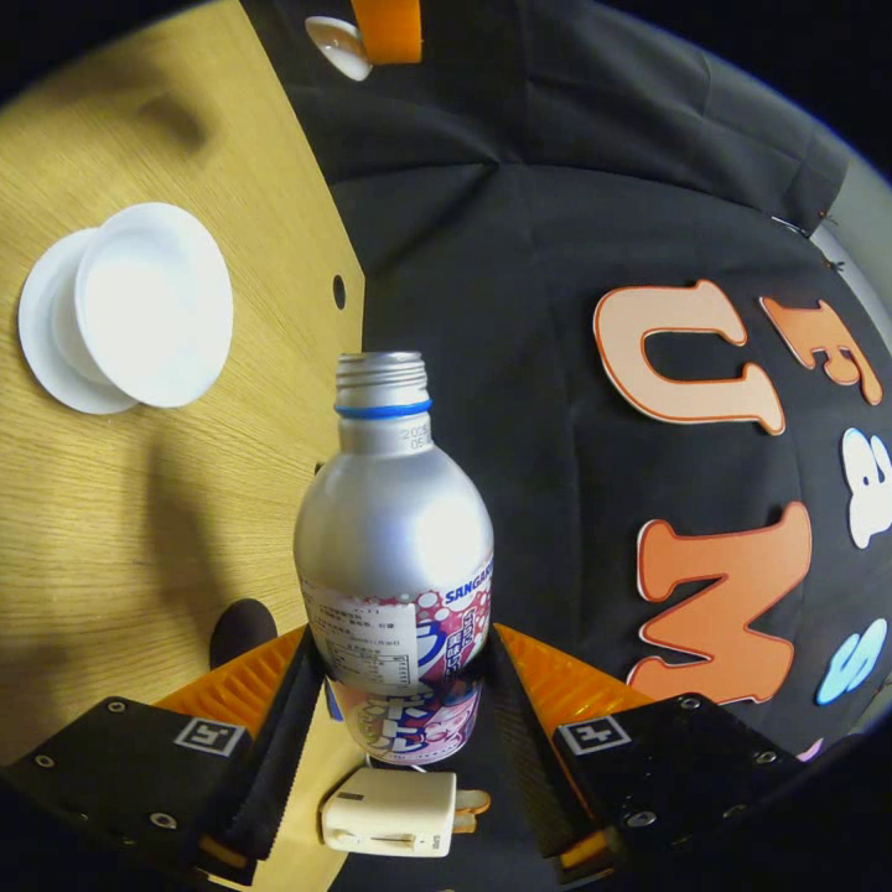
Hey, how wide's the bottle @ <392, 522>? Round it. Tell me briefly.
Approximately 2 inches.
